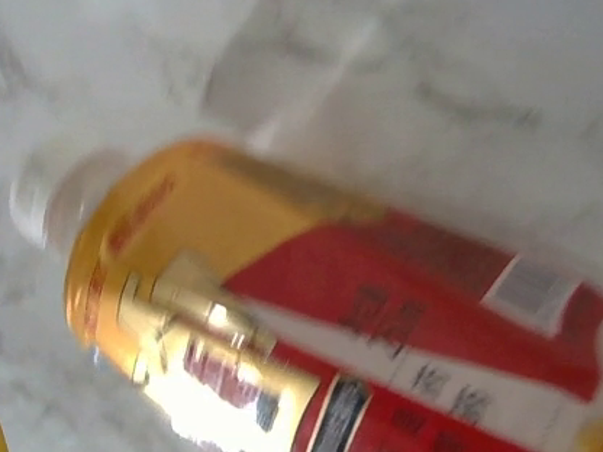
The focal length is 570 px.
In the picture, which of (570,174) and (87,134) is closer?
(570,174)

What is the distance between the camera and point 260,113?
15.8 centimetres

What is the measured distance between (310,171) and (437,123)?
1.36 inches

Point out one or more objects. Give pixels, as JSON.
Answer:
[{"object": "brown-orange bottle", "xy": [313, 352]}]

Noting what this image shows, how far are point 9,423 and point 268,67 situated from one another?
151 mm

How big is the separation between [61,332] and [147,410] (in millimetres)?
41

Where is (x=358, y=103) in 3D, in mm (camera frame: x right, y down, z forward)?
(15, -31, 147)

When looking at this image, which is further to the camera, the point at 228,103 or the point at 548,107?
the point at 228,103

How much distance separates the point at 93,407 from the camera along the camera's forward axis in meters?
0.18

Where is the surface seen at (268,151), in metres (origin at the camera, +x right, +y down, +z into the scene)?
(-0.009, -0.020, 0.157)

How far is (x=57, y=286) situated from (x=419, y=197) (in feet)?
0.40

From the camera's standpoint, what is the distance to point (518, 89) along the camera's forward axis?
5.22 inches

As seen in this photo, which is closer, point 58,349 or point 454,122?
point 454,122

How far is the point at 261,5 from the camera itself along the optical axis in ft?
0.52

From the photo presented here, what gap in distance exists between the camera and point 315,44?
0.15 meters

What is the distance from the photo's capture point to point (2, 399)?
19.6 centimetres

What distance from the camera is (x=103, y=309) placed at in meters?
0.11

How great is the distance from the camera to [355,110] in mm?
147
